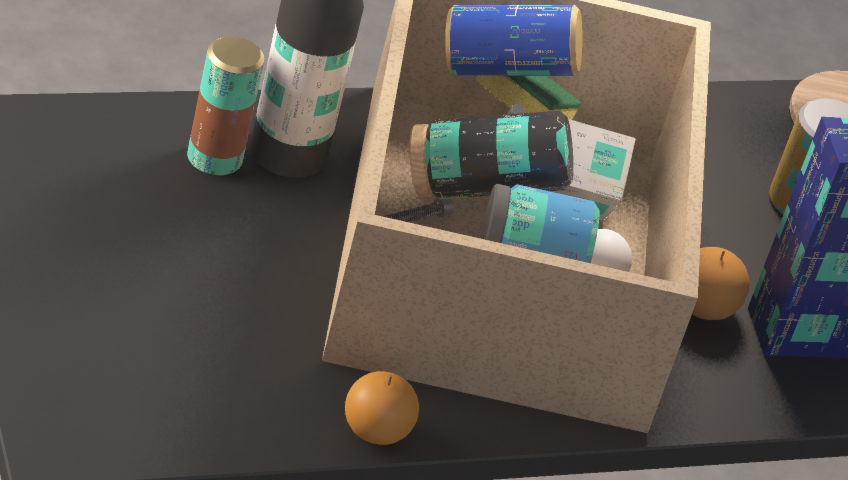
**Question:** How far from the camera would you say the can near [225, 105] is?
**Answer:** 2.66 m

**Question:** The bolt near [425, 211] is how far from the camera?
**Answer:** 2.72 m

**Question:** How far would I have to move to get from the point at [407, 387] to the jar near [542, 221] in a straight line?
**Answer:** 0.20 m

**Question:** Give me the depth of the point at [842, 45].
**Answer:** 4.33 m

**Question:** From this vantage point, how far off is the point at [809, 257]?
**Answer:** 2.61 m

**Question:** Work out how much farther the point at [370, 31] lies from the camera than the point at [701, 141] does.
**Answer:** 1.48 m

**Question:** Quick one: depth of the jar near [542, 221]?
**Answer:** 2.56 m

